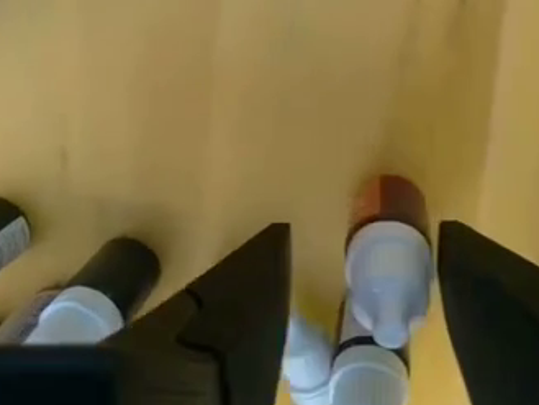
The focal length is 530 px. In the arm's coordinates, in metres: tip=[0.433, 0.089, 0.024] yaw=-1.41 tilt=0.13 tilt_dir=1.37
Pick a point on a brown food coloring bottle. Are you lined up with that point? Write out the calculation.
Brown food coloring bottle: pixel (385, 258)
Going straight down, the gripper lands at: (369, 248)
Error right in the picture ≈ 0.004 m
Error up in the picture ≈ 0.003 m
Picture right, in the arm's axes = (cos(yaw), sin(yaw)) = (cos(-1.41), sin(-1.41)) = (0.160, -0.987)
Picture up, in the arm's axes = (-sin(yaw), cos(yaw)) = (0.987, 0.160)
Move = error right × picture right + error up × picture up = 0.004 × (0.160, -0.987) + 0.003 × (0.987, 0.160) = (0.004, -0.003) m
Target = tip + move = (0.433, 0.089) + (0.004, -0.003) = (0.437, 0.086) m
Length of the move = √(0.004² + (-0.003)²) = 0.005 m
Lined up (within 0.02 m)? 0.005 < 0.02, so yes
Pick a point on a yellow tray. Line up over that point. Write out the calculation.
Yellow tray: pixel (333, 53)
Going straight down, the gripper lands at: (369, 248)
Error right in the picture ≈ -0.010 m
Error up in the picture ≈ 0.037 m
Picture right, in the arm's axes = (cos(yaw), sin(yaw)) = (cos(-1.41), sin(-1.41)) = (0.160, -0.987)
Picture up, in the arm's axes = (-sin(yaw), cos(yaw)) = (0.987, 0.160)
Move = error right × picture right + error up × picture up = -0.010 × (0.160, -0.987) + 0.037 × (0.987, 0.160) = (0.035, 0.016) m
Target = tip + move = (0.433, 0.089) + (0.035, 0.016) = (0.468, 0.105) m
Length of the move = √(0.035² + 0.016²) = 0.038 m
Lined up already (within 0.02 m)? 0.038 ≥ 0.02, so no
